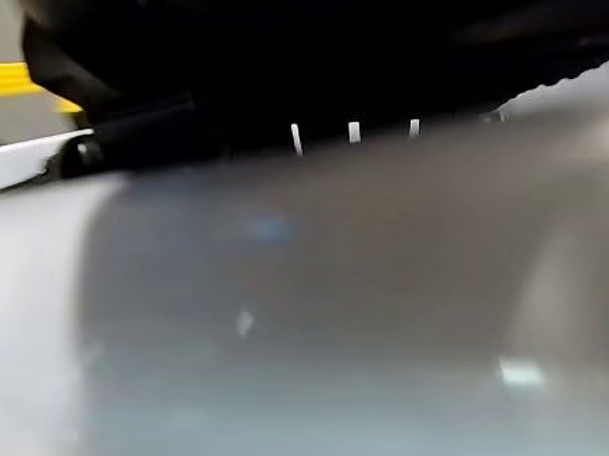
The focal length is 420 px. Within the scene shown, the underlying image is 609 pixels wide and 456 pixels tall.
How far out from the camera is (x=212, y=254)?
0.117m

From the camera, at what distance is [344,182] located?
0.082m

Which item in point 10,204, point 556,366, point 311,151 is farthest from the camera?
point 10,204

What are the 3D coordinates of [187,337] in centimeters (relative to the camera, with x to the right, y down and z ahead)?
(-2.0, 1.9, 7.6)

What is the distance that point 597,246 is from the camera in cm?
5.8

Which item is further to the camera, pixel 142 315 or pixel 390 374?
pixel 142 315

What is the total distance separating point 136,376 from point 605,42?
0.309 ft

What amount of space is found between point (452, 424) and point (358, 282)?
0.024 m

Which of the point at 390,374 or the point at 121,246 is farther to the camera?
the point at 121,246

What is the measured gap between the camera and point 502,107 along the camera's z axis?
2.74 inches

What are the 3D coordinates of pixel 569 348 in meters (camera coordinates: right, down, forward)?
(0.032, 0.014, 0.047)

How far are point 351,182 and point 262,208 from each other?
1.72 inches

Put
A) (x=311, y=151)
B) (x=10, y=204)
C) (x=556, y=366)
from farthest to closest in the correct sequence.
1. (x=10, y=204)
2. (x=311, y=151)
3. (x=556, y=366)

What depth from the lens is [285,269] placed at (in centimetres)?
7.6

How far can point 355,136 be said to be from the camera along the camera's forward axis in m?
0.075

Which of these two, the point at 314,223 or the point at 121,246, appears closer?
the point at 121,246

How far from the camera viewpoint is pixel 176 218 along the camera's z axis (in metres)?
0.078

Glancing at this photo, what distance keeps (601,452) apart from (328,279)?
0.044m

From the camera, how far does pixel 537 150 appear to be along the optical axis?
0.234 ft

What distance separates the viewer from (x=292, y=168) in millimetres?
83

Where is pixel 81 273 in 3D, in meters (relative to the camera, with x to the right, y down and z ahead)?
(-0.037, 0.008, 0.074)

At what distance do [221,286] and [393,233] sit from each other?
33 mm
